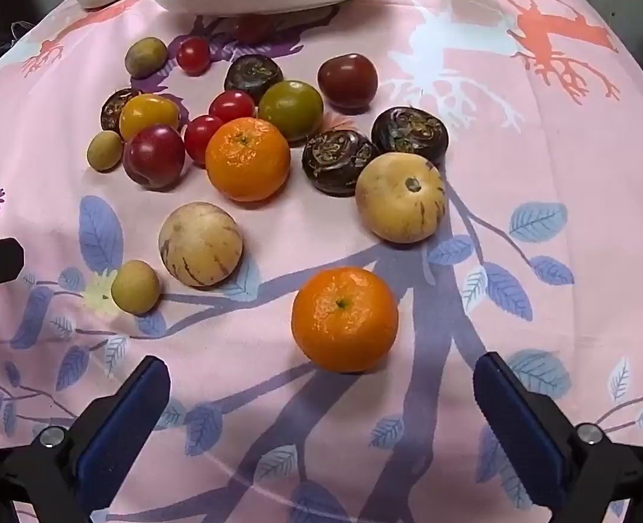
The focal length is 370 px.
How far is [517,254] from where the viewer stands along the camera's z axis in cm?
18.0

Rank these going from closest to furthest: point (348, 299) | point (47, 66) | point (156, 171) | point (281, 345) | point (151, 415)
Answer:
point (151, 415), point (348, 299), point (281, 345), point (156, 171), point (47, 66)

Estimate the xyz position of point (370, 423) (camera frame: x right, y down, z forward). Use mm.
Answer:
(21, 70, 147)

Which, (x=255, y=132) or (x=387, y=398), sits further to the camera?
(x=255, y=132)

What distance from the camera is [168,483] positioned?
0.136m

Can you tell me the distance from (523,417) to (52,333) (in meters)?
0.217

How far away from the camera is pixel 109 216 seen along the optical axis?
0.677 feet

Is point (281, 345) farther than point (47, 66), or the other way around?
point (47, 66)

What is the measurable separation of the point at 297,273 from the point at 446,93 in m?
0.172

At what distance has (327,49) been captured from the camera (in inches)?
10.61

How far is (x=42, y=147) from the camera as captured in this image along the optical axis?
0.246 meters

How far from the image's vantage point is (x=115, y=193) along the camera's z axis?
0.214 metres

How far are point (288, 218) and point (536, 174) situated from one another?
15.8cm

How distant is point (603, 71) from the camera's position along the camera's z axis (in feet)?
0.774

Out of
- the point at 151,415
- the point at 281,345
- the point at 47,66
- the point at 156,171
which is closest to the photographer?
the point at 151,415

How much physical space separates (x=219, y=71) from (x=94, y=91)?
13.3 centimetres

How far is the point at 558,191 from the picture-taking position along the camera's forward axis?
19.4 centimetres

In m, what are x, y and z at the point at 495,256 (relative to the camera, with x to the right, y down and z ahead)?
(0.094, -0.003, 0.181)

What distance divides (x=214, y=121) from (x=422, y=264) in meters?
0.146

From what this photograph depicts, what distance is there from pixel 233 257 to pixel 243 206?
0.144 ft

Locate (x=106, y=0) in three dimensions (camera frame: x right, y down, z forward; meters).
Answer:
(-0.327, -0.391, 0.378)

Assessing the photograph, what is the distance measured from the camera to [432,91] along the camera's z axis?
0.238m

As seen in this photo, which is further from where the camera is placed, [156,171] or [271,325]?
[156,171]
